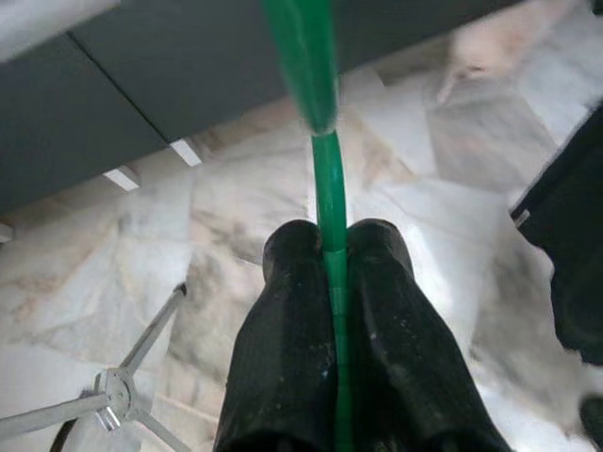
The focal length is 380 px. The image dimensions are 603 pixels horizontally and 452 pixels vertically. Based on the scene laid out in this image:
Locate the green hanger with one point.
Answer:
[326,179]

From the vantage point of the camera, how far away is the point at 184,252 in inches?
36.46

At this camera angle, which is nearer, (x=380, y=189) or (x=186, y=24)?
(x=186, y=24)

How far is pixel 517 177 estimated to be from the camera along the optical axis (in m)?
0.83

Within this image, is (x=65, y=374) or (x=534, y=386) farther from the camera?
(x=65, y=374)

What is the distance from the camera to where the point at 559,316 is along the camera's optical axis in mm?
399

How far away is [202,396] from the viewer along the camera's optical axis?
0.80 metres

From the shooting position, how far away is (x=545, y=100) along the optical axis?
86.8cm

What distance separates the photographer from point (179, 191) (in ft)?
3.25

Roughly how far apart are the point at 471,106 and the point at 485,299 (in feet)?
1.50

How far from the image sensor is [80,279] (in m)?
0.95

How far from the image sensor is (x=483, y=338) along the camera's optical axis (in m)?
0.72

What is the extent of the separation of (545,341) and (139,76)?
85.2 centimetres

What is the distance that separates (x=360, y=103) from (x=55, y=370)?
98.2 cm

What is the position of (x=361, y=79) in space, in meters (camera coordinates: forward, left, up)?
(0.990, -0.154, 0.384)

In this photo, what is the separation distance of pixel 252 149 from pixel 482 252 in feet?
1.97

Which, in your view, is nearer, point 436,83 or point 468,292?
point 468,292

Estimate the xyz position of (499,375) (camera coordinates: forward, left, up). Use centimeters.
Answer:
(69.7, -36.5, -27.6)
